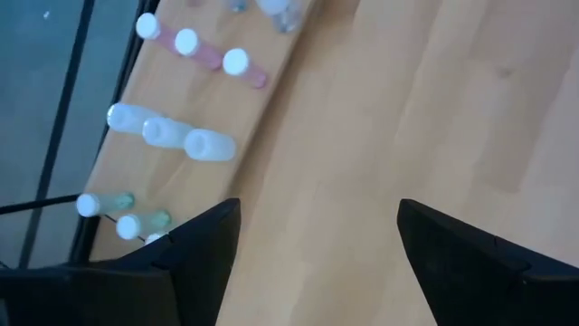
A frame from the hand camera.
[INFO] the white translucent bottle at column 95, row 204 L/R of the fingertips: left
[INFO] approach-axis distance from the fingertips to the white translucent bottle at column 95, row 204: 0.200 m
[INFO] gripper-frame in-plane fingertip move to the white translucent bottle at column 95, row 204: 0.236 m to the left, 0.100 m down
